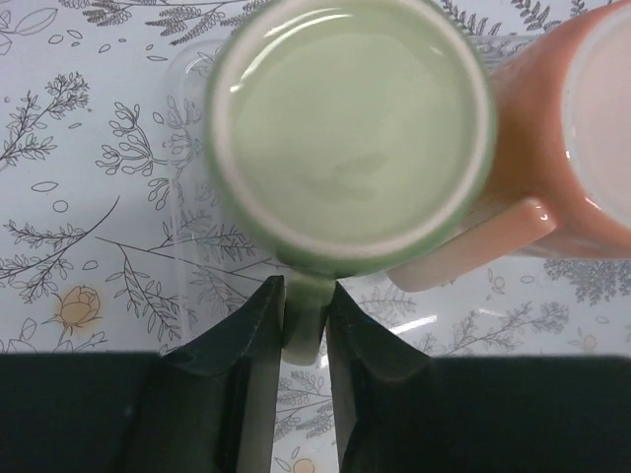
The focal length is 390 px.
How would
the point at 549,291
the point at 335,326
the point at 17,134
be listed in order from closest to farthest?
1. the point at 335,326
2. the point at 17,134
3. the point at 549,291

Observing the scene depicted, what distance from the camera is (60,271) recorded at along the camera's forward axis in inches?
7.02

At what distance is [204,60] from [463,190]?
0.457 feet

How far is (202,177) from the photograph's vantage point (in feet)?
0.61

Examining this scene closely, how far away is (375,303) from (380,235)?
95 mm

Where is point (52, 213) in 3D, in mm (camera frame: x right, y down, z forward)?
(-118, -12, 177)

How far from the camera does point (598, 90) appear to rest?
0.359 ft

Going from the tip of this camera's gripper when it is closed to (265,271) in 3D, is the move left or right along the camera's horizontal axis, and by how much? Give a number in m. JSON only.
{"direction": "left", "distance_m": 0.019}

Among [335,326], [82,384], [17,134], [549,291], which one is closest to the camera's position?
[82,384]

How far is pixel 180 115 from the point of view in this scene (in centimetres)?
18.3

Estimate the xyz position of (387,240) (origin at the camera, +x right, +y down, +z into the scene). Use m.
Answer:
(0.023, 0.000, 0.109)

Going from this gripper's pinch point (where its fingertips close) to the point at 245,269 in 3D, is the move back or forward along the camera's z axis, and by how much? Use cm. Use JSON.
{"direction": "forward", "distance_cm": 3.9}

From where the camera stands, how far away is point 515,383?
33 mm

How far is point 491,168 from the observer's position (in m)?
0.13

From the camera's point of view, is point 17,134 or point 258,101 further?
point 17,134

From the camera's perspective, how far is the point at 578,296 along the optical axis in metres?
0.21

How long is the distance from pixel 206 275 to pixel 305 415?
86mm

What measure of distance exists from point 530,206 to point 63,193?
192 mm

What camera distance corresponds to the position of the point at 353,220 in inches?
4.30

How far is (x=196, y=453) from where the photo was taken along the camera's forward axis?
4.0 centimetres

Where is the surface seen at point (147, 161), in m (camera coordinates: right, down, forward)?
(-0.076, -0.037, 0.182)

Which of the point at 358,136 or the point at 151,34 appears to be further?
the point at 151,34

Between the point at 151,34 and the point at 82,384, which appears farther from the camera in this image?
the point at 151,34

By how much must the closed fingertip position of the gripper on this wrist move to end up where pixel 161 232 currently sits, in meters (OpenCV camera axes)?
(-0.068, -0.022, 0.034)

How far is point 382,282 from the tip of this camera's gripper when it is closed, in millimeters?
62

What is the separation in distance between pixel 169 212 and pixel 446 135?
0.425 feet

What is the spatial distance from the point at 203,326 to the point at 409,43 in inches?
5.81
